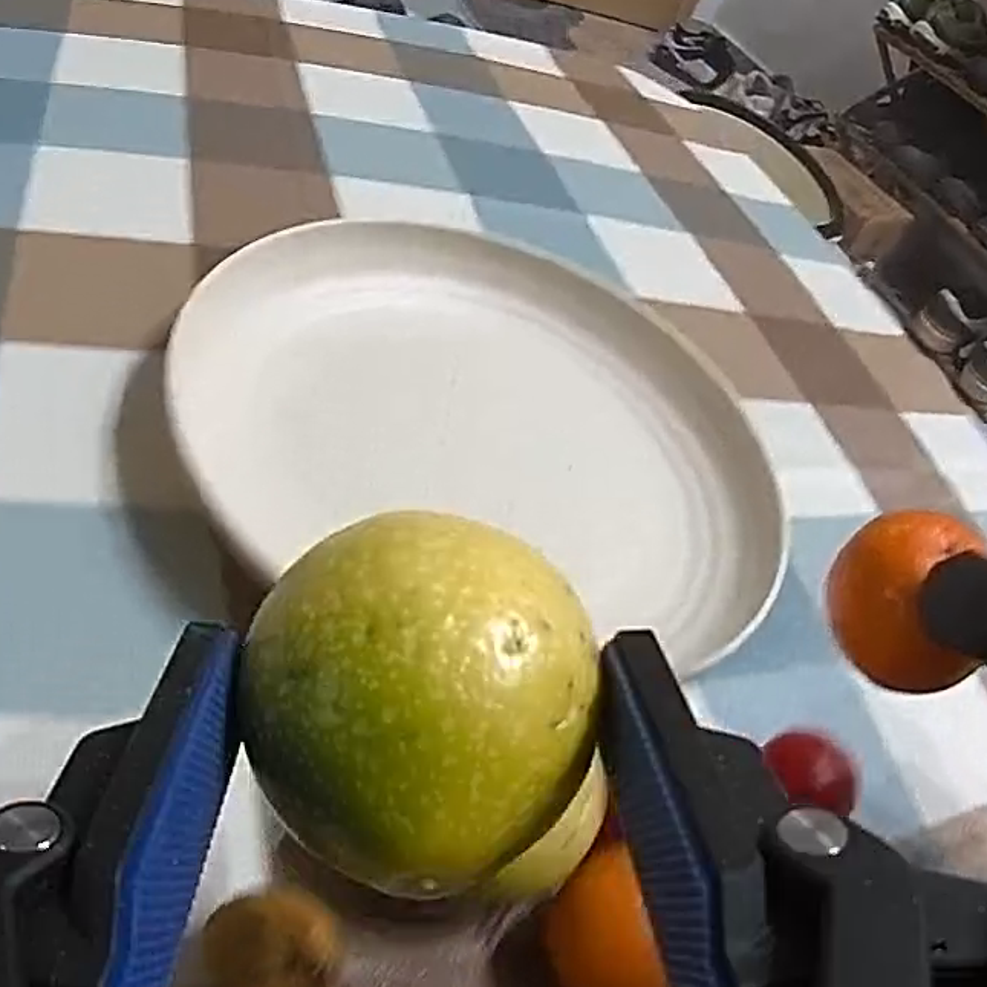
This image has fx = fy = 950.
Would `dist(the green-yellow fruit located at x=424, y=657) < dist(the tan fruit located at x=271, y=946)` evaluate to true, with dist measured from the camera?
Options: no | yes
yes
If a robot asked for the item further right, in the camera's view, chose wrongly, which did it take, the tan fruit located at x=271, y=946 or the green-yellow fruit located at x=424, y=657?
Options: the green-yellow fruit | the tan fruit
the tan fruit
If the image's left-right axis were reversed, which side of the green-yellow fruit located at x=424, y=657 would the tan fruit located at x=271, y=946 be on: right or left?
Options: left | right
right
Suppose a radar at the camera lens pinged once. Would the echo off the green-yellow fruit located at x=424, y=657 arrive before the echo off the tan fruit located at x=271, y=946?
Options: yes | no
yes
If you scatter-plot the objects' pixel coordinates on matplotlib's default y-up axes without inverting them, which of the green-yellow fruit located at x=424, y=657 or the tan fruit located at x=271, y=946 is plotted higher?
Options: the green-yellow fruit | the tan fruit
the tan fruit
